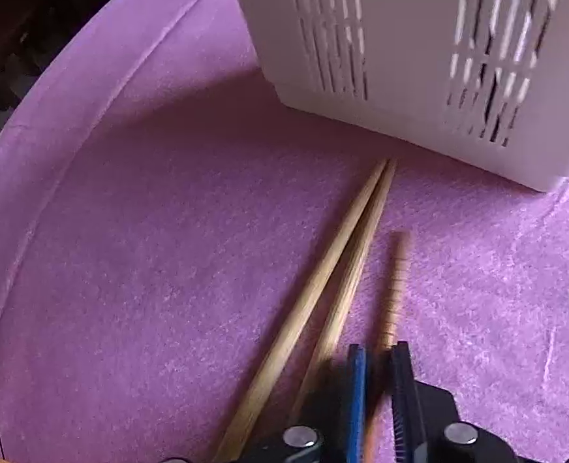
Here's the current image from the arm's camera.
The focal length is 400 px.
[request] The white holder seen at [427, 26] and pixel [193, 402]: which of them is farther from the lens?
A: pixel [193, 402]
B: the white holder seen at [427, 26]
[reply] A
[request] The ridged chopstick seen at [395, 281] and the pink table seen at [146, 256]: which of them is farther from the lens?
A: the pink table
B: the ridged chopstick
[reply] A
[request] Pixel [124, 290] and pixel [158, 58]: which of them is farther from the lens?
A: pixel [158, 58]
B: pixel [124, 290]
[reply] A
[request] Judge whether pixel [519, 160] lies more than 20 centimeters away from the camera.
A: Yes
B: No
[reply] B
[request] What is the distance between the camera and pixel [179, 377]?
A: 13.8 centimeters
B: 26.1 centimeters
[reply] A
